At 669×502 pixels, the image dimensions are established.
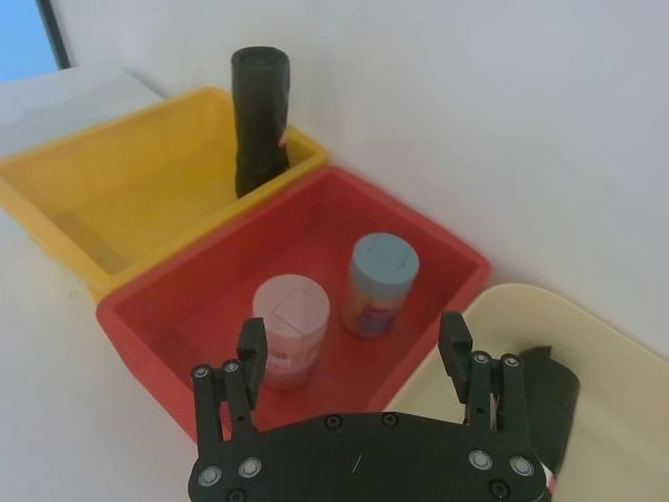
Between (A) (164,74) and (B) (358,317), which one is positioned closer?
(B) (358,317)

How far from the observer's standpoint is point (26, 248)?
0.365m

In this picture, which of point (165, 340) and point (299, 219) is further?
point (299, 219)

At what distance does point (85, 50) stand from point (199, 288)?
58.4 centimetres

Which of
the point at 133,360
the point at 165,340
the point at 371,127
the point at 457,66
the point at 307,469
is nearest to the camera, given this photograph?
the point at 307,469

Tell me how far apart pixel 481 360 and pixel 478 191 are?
0.208 metres

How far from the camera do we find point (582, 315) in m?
0.299

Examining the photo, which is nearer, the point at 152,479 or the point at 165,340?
the point at 152,479

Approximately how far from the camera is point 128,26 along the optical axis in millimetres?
547

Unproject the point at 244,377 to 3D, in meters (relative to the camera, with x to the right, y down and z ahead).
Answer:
(-0.033, 0.045, 0.145)

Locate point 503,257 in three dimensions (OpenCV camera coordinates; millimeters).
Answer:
(139, 6, 341)

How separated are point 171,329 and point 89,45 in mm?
573

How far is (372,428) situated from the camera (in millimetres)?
112

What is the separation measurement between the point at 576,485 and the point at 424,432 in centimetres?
26.2

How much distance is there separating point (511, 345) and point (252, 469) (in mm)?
292

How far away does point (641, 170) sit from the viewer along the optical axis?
0.249 meters

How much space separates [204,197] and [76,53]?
484mm

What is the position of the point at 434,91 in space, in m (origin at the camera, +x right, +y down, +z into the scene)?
(0.074, -0.121, 0.311)

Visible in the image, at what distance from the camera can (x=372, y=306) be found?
31.1 cm

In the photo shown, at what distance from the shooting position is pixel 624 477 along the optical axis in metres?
0.294

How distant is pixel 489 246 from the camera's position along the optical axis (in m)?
0.344

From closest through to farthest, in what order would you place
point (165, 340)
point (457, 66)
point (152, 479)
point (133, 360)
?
point (133, 360) → point (152, 479) → point (457, 66) → point (165, 340)

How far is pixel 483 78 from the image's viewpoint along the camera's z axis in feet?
0.935
